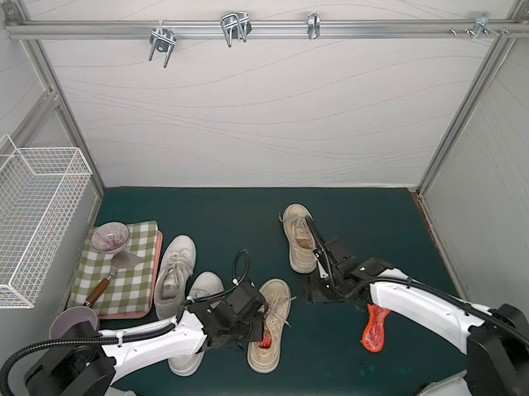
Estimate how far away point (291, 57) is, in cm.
89.6
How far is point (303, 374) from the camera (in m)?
0.83
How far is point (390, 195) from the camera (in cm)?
123.9
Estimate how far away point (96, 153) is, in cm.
114.3
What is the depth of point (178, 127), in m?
1.05
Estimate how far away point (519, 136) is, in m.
0.84
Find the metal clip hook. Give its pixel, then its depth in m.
(313, 26), 0.796 m
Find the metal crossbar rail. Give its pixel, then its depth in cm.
(13, 29), 78.4 cm
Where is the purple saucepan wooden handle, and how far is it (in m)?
(63, 323), 0.868 m
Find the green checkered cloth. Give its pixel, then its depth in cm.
(131, 289), 97.3 cm
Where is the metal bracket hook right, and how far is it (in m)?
(482, 27), 0.775 m
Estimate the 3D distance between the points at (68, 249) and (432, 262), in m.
1.15
